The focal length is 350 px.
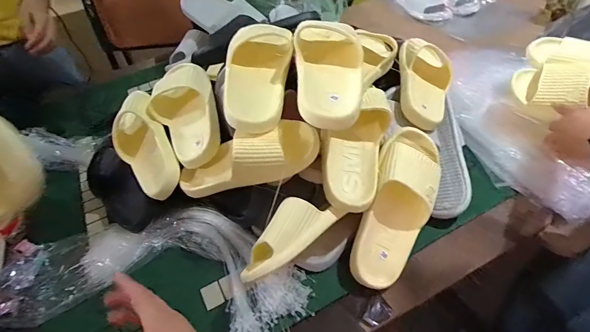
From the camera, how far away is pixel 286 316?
0.50 metres

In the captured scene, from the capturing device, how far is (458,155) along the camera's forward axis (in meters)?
0.61

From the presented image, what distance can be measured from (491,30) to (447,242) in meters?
0.75

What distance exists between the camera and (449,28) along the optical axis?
1048 millimetres

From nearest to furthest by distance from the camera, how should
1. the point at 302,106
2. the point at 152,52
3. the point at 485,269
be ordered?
the point at 302,106
the point at 485,269
the point at 152,52

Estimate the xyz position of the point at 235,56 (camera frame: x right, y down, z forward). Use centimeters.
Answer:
(-10.9, -20.2, 64.0)

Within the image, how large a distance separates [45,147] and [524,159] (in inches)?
39.39

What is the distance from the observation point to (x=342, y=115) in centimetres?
45.7

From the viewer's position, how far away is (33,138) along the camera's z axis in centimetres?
78.0

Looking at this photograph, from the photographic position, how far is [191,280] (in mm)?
563

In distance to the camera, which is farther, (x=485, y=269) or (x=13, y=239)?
(x=485, y=269)

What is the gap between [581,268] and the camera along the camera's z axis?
1.893 ft

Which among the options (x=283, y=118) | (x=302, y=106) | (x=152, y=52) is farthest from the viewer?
(x=152, y=52)

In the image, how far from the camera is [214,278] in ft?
1.84

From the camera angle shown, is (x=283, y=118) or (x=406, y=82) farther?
(x=406, y=82)

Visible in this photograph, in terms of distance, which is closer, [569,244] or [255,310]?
[255,310]

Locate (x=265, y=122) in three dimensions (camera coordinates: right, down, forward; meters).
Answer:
(-0.044, -0.064, 0.506)

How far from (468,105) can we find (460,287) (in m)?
0.64

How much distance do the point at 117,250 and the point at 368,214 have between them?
422 millimetres

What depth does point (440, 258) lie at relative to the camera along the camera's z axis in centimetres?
54.5

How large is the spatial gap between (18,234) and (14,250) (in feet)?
0.17

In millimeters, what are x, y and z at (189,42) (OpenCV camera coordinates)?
(-280, -329, 927)

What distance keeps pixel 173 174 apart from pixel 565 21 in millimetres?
988
